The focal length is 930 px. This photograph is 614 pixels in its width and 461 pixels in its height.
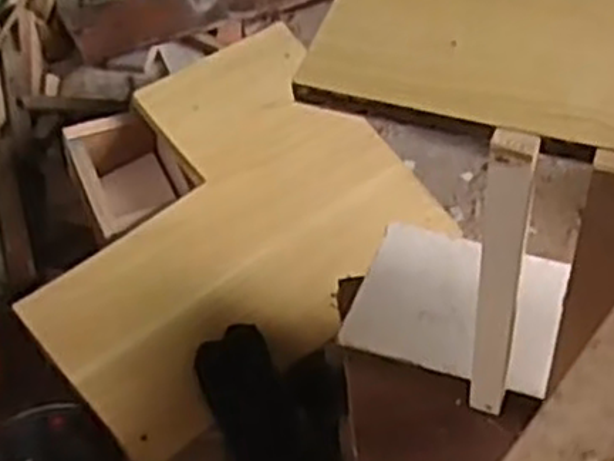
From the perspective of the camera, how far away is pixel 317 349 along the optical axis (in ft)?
3.501

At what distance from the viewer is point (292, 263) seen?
109.9 centimetres

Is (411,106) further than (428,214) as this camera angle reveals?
No

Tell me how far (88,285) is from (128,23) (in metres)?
0.492

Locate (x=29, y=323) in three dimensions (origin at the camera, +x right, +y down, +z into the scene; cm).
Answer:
(-27.8, 9.6, 101.6)

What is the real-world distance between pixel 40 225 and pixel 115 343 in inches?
11.52

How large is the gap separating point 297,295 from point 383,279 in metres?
0.211

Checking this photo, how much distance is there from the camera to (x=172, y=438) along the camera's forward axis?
1.011m

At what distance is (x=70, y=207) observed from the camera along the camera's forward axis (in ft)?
4.195

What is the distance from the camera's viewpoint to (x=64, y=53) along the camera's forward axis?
145.6 centimetres

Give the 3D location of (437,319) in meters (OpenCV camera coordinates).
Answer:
(0.121, 0.083, 0.855)

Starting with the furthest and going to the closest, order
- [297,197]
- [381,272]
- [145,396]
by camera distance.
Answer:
[297,197] > [145,396] > [381,272]

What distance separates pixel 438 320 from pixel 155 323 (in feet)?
1.123

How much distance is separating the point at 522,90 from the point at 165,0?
0.933 meters

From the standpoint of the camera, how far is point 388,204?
1147mm

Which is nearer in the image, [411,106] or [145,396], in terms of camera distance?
[411,106]

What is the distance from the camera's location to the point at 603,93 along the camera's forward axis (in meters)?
0.566

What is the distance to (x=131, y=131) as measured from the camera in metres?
1.212

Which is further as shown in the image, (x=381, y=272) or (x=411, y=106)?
(x=381, y=272)

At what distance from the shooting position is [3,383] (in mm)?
1142

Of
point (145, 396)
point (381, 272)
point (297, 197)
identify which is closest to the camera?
point (381, 272)

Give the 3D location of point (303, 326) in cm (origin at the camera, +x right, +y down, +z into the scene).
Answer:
(-0.2, 11.0, 107.2)

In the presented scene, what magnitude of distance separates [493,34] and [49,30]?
1.006 m
